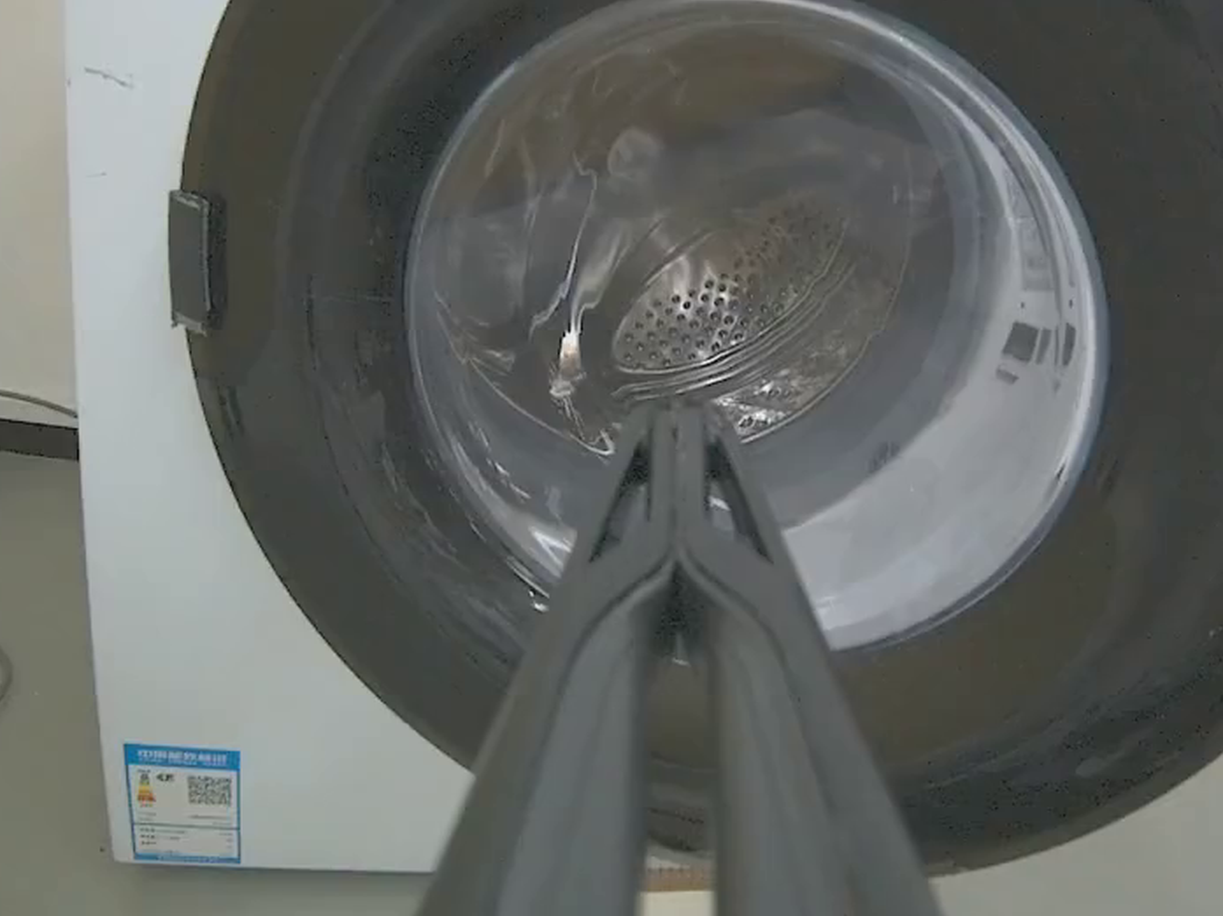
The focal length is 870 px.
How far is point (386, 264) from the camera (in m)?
0.412
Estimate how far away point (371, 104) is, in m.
0.368
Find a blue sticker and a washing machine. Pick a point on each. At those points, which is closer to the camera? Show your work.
Blue sticker: at (185, 780), depth: about 53.5 cm
Washing machine: at (816, 99), depth: about 42.8 cm
Compare the depths: 42.8 < 53.5
Closer: washing machine
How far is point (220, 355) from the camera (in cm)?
39.3
